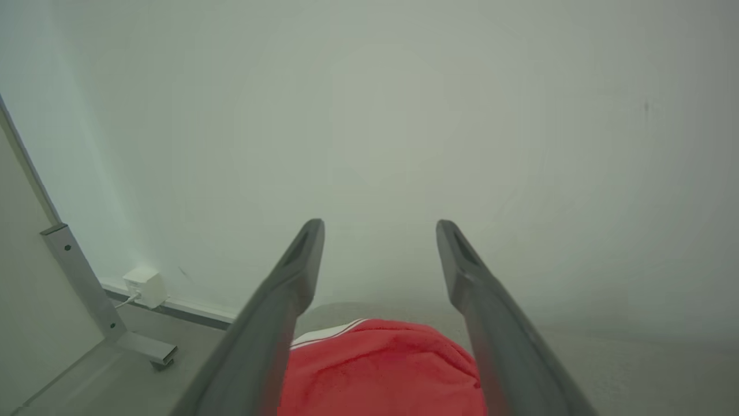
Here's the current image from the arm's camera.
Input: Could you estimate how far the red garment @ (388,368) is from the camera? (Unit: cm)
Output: approx. 25.3 cm
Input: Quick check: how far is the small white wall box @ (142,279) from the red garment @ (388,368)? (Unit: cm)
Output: approx. 77.2 cm
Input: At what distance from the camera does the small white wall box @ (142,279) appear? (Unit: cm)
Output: approx. 71.3 cm
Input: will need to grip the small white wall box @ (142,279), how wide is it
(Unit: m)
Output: approx. 0.100 m
